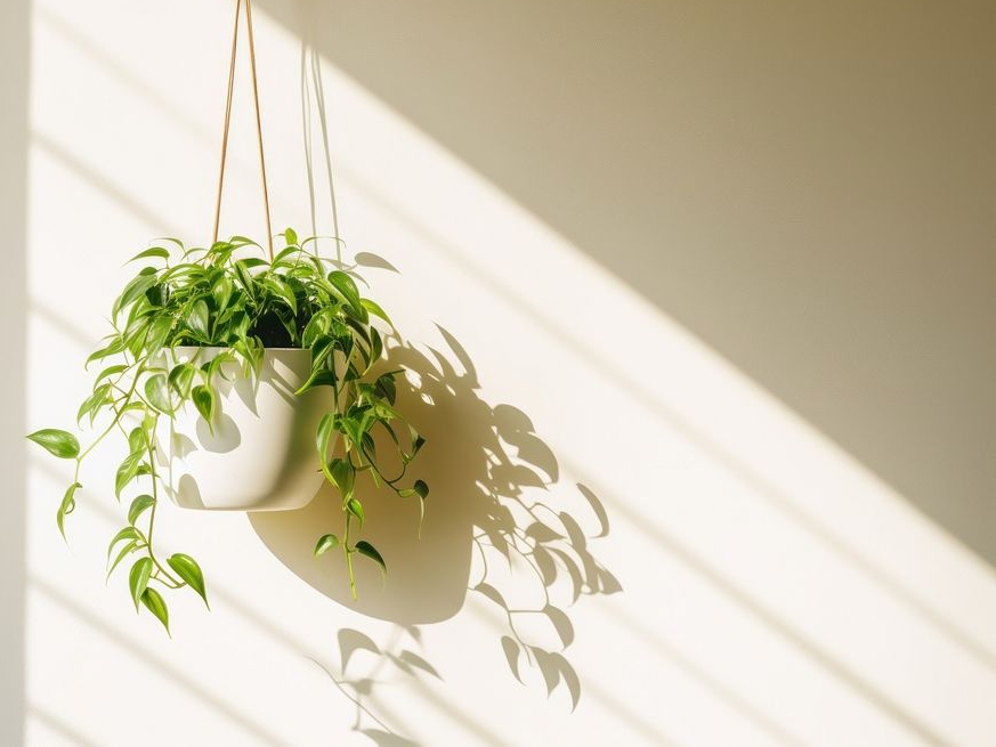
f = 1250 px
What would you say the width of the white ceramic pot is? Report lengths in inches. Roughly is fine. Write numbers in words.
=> Seven inches.
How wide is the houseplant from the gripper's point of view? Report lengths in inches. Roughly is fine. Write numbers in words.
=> Fourteen inches.
